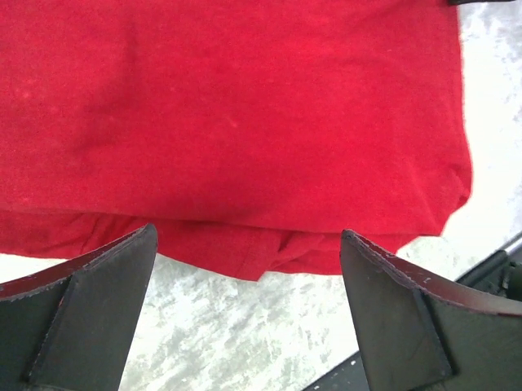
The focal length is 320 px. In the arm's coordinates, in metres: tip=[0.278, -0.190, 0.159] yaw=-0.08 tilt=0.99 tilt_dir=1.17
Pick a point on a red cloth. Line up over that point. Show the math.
Red cloth: at (254, 128)
Where the gripper would land: (187, 223)
Offset right in the image ~ 0.064 m
Offset up in the image ~ 0.089 m
Image right, in the arm's axes = (cos(yaw), sin(yaw)) = (cos(-0.08), sin(-0.08)) = (0.997, -0.080)
Image up, in the arm's axes = (-sin(yaw), cos(yaw)) = (0.080, 0.997)
Move = offset right * image right + offset up * image up = 0.064 * (0.997, -0.080) + 0.089 * (0.080, 0.997) = (0.071, 0.084) m
New position = tip + move = (0.278, -0.190) + (0.071, 0.084) = (0.349, -0.106) m
Length of the move = sqrt(0.071**2 + 0.084**2) = 0.110 m
Already lined up (within 0.02 m)? 0.110 >= 0.02, so no
